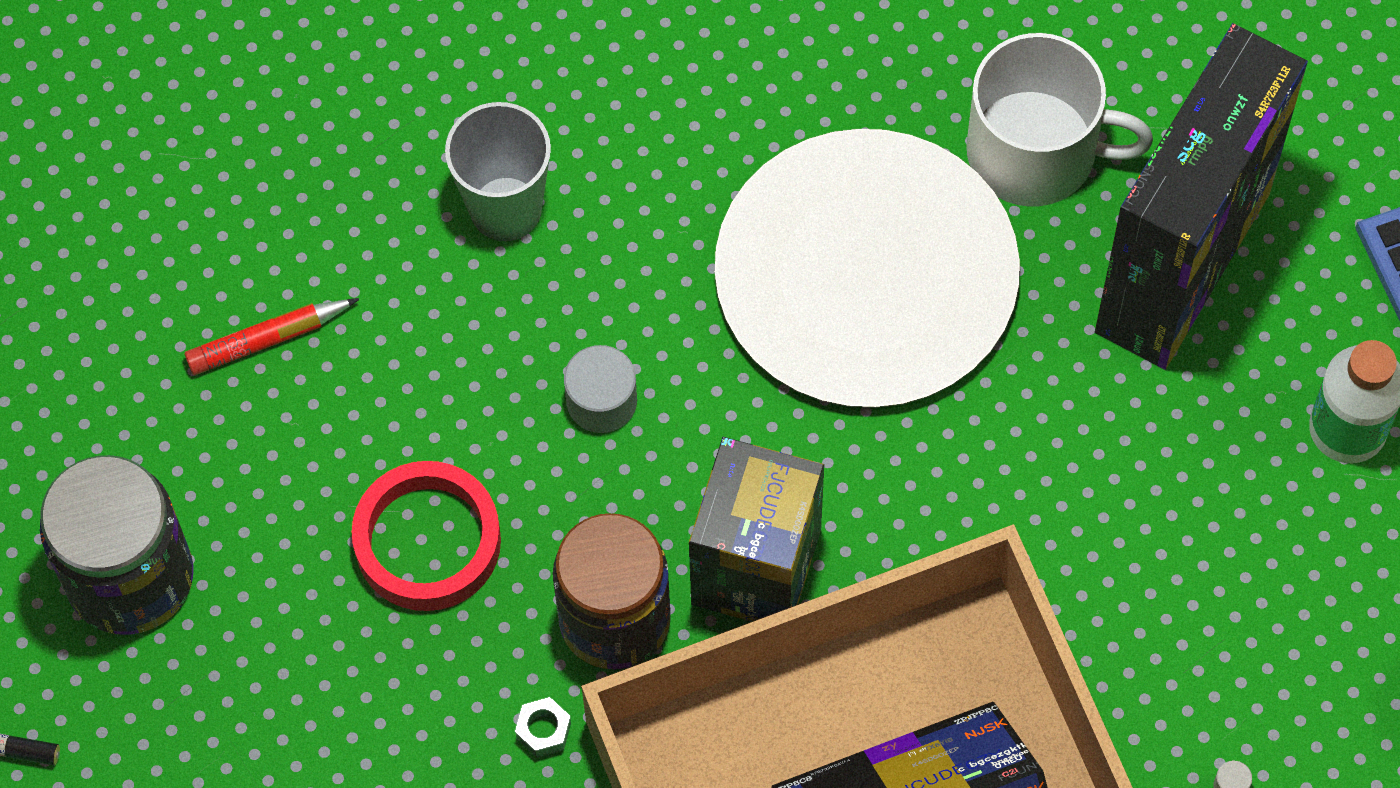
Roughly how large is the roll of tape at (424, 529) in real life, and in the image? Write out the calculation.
True size ≈ 10.2 cm
Opposite edges: (408, 463), (444, 607)
Apparent size = √((444 − 408)² + (607 − 463)²) = 148 px
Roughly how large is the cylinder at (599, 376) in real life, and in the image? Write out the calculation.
True size ≈ 5.9 cm
Opposite edges: (597, 345), (603, 432)
Apparent size = √((603 − 597)² + (432 − 345)²) = 87 px
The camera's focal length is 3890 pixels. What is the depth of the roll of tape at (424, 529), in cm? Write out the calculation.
Depth = focal length × true size ÷ apparent size = 3890 × 10.2 ÷ 148 = 268.1 cm
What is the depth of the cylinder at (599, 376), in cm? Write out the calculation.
Depth = focal length × true size ÷ apparent size = 3890 × 5.9 ÷ 87 = 263.8 cm
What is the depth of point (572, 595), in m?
2.474
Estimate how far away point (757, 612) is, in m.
2.561
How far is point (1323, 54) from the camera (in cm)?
273.8
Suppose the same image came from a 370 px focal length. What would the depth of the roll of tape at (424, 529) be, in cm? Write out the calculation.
Depth = focal length × true size ÷ apparent size = 370 × 10.2 ÷ 148 = 25.5 cm
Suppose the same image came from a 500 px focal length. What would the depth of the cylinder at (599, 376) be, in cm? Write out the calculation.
Depth = focal length × true size ÷ apparent size = 500 × 5.9 ÷ 87 = 33.9 cm
